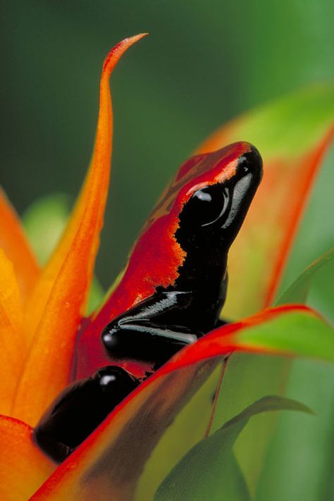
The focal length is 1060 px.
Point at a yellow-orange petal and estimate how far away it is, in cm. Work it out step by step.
Position in the image: (67, 274)
Edges: (30, 423), (132, 37)
Size in the image = sqrt((132 - 30)^2 + (423 - 37)^2) = 399 px
True size ≈ 3.9 cm
Depth = focal length * true size / size in the image = 1060 * 3.9 / 399 = 10.4 cm
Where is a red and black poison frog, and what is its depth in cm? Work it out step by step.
Position in the image: (158, 292)
Edges: (53, 458), (251, 145)
Size in the image = sqrt((251 - 53)^2 + (458 - 145)^2) = 370 px
True size ≈ 3.7 cm
Depth = focal length * true size / size in the image = 1060 * 3.7 / 370 = 10.6 cm
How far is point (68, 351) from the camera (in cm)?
10.7
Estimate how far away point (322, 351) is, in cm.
8.0
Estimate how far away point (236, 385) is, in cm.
9.8
